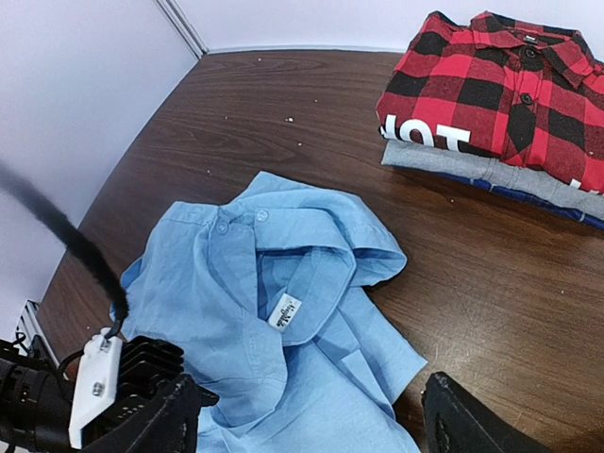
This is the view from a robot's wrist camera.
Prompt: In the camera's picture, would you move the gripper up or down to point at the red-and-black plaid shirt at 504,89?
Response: up

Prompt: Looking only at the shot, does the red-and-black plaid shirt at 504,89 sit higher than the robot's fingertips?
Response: yes

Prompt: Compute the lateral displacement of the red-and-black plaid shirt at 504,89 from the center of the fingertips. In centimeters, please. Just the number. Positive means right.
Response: +17.6

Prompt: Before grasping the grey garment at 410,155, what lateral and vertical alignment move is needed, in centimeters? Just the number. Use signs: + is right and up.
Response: [+9.7, +3.0]

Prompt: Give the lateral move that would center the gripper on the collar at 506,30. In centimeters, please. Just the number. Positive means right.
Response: +22.4

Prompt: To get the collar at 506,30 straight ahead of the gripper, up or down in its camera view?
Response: up

